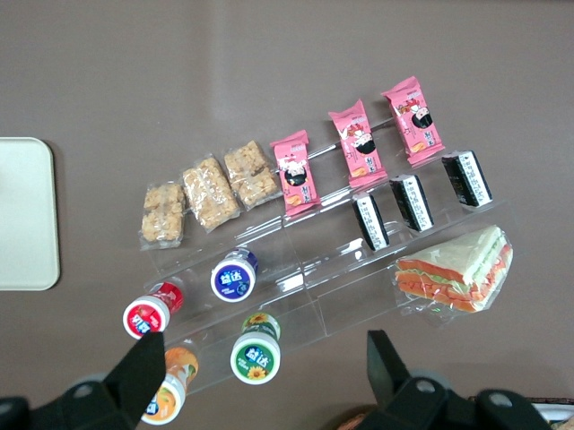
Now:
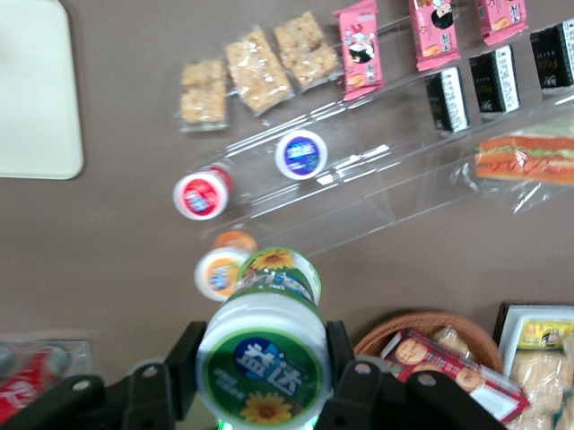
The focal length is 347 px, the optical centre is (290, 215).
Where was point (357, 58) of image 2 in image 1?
[292, 182]
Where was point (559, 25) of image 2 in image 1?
[456, 157]
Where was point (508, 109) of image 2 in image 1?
[423, 229]
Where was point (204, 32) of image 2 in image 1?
[165, 161]
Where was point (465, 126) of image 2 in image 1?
[384, 245]
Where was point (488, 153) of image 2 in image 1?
[404, 272]
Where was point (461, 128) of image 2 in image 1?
[381, 247]
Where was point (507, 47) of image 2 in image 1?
[412, 177]
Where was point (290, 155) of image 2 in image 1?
[222, 281]
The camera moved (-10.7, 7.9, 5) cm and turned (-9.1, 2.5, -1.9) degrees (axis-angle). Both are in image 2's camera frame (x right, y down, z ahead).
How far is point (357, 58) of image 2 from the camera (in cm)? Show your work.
Match in image 1: (292, 182)
Lens distortion: small
With the camera's turn undone = (292, 182) rotated by (9.1, -2.5, 1.9) degrees = (279, 125)
Parallax in x = 279 - 357 = -78 px
Pixels from centre = 279 - 290 = -11 px
Depth = (focal length * move right - pixels from centre * move ahead) / parallax = (347 * (-10.7) - (-11) * 5) / (-78) = (-3712.9 - (-55)) / (-78) = -3657.9 / (-78) = 46.9 cm
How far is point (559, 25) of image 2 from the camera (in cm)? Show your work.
Match in image 1: (456, 157)
Lens distortion: small
With the camera's turn undone = (456, 157) rotated by (9.1, -2.5, 1.9) degrees = (446, 106)
Parallax in x = 446 - 559 = -113 px
Pixels from centre = 446 - 290 = 156 px
Depth = (focal length * move right - pixels from centre * move ahead) / parallax = (347 * (-10.7) - 156 * 5) / (-113) = (-3712.9 - 780) / (-113) = -4492.9 / (-113) = 39.8 cm
